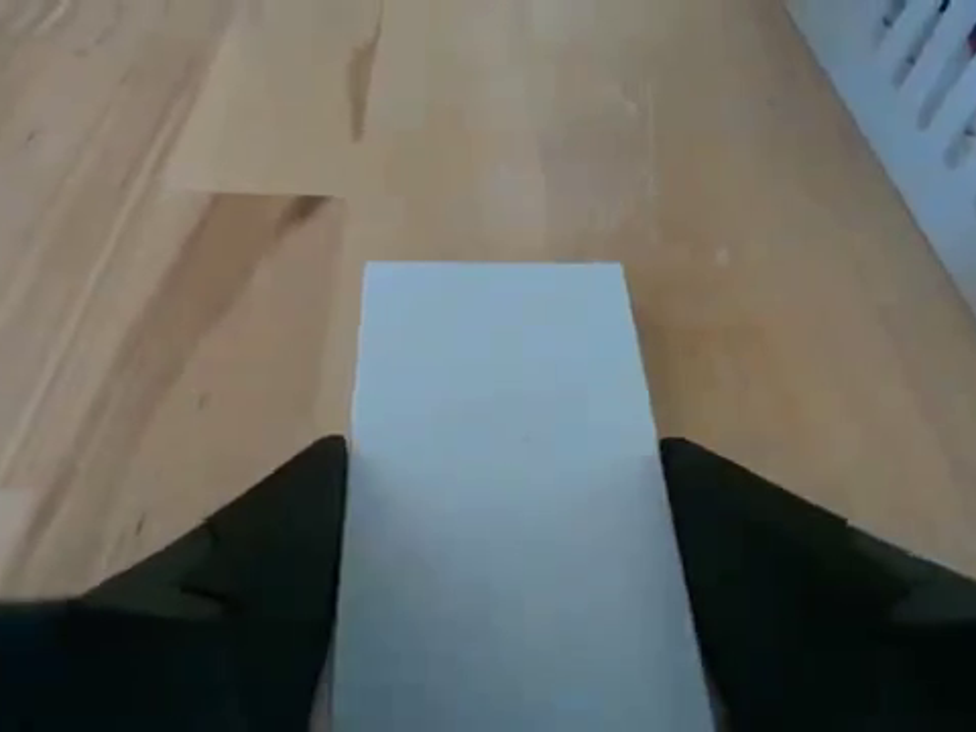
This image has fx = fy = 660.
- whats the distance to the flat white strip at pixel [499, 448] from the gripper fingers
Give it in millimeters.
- 8 mm
